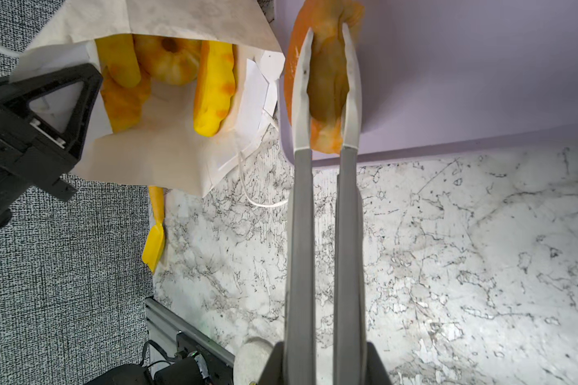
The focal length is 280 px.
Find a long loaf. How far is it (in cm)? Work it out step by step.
Location: (215, 89)
Opposite edges: (196, 87), (235, 92)
Size in pixels = sqrt((235 - 196)^2 + (92 - 87)^2) = 39 px
Real size: about 4.3 cm
Distance = focal length * real size / size in pixels = 280 * 4.3 / 39 = 30.9 cm
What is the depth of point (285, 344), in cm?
7.4
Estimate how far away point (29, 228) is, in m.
0.518
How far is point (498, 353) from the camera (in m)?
0.167
